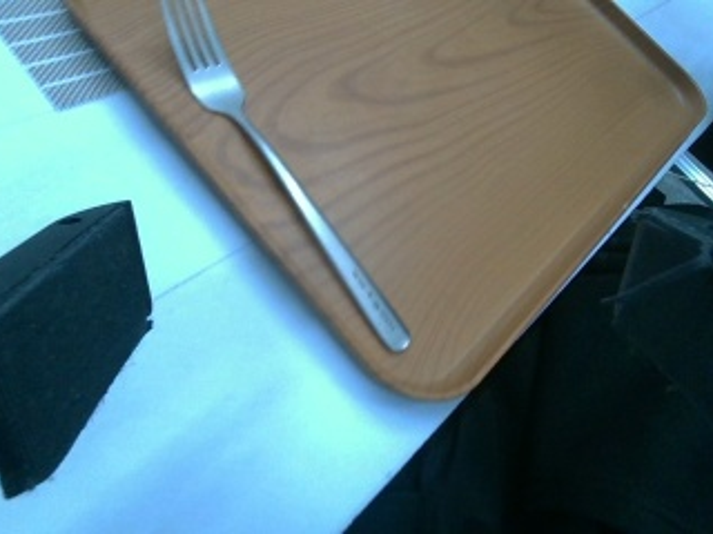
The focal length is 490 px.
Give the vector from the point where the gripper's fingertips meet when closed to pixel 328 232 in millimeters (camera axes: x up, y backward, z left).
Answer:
(11, -104, 15)

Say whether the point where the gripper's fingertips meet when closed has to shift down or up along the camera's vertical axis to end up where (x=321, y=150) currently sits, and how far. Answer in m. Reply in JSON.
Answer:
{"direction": "up", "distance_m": 0.052}

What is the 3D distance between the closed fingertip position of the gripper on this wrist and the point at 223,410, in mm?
97

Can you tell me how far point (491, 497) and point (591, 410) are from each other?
0.223ft

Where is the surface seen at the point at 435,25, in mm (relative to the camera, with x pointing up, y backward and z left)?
(155, -309, -50)

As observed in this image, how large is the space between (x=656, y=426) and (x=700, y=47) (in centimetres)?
39.0

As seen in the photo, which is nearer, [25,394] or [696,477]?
[25,394]

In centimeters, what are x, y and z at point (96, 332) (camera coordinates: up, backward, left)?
(-1.0, -7.5, 4.1)

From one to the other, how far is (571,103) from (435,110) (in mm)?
114

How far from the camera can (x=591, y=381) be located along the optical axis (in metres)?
0.254

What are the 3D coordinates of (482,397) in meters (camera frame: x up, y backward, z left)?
(-0.073, -0.273, -0.071)

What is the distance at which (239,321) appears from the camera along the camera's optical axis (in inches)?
7.33

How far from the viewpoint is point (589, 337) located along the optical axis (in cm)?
27.2

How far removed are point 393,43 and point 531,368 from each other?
0.675ft

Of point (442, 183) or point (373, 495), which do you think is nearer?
point (373, 495)

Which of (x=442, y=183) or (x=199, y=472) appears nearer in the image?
(x=199, y=472)

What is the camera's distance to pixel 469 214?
24.9cm

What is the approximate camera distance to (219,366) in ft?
0.577

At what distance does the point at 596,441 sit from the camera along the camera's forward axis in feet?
0.764

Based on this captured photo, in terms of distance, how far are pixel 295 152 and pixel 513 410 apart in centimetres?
18.3

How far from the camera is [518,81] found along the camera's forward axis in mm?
315

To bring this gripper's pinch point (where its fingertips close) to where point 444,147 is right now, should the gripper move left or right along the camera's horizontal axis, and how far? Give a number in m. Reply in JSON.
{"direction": "right", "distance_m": 0.044}

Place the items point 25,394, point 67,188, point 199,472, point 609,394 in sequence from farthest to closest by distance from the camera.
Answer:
point 609,394 → point 67,188 → point 199,472 → point 25,394

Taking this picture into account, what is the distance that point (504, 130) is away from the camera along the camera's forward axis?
0.947 ft

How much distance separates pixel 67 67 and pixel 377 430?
20.2cm

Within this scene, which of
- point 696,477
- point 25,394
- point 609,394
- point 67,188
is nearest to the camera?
point 25,394

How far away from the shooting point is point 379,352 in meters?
0.198
